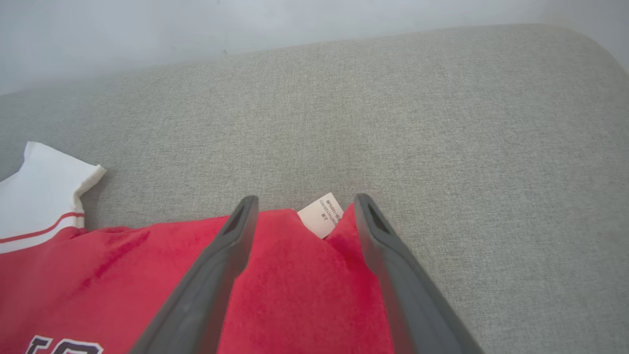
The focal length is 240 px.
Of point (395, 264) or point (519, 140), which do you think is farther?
point (519, 140)

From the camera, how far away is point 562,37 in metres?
0.257

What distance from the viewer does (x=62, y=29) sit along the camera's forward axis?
1.220ft

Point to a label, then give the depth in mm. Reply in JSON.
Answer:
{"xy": [322, 214], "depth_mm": 185}

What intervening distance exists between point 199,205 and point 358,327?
0.150 meters

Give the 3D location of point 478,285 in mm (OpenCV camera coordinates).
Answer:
(109, 61, 159)

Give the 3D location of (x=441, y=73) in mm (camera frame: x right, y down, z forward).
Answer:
(124, -120, 235)

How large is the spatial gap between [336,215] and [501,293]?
0.400 feet

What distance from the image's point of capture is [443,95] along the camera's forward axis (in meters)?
0.223

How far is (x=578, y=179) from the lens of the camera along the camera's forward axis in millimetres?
183

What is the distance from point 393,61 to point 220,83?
0.605 ft

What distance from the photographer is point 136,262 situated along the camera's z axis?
0.577 ft

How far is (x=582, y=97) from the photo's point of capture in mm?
215

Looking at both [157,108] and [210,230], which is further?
[157,108]

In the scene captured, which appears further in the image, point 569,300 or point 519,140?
point 519,140

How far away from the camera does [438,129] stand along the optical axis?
0.680ft

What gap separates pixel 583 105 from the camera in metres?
0.211

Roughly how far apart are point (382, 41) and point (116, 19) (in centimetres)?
42.1
